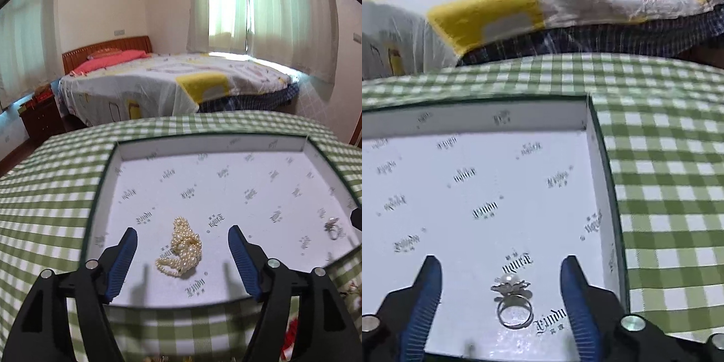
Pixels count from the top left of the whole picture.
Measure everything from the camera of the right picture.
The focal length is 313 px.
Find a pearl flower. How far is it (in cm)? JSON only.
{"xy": [514, 302], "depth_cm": 16.7}
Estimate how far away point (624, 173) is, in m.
0.230
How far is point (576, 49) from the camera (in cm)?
59.2
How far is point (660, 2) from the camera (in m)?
0.701
